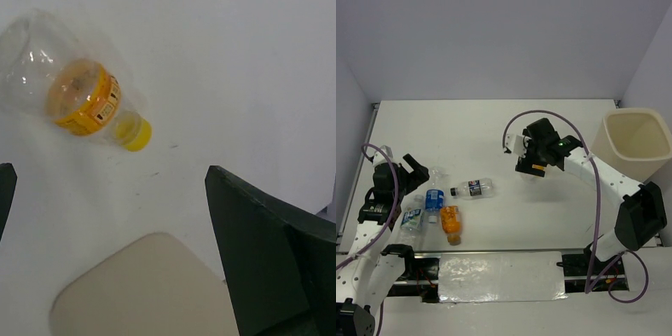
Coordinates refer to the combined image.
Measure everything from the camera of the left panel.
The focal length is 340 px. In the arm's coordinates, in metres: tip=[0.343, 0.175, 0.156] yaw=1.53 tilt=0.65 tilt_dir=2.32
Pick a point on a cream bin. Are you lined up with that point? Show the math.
Cream bin: pixel (149, 293)
Going straight down, the gripper lands at: (30, 88)
Error right in the image ≈ 0.078 m
Error up in the image ≈ -0.205 m
Image right, in the arm's axes = (cos(yaw), sin(yaw)) = (cos(1.53), sin(1.53)) = (0.041, 0.999)
Image up, in the arm's axes = (-sin(yaw), cos(yaw)) = (-0.999, 0.041)
Move = error right × image right + error up × image up = 0.078 × (0.041, 0.999) + (-0.205) × (-0.999, 0.041) = (0.208, 0.070) m
Target = tip + move = (0.343, 0.175) + (0.208, 0.070) = (0.551, 0.245) m
Length of the move = √(0.208² + 0.070²) = 0.219 m
Lined up (within 0.02 m)? 0.219 ≥ 0.02, so no
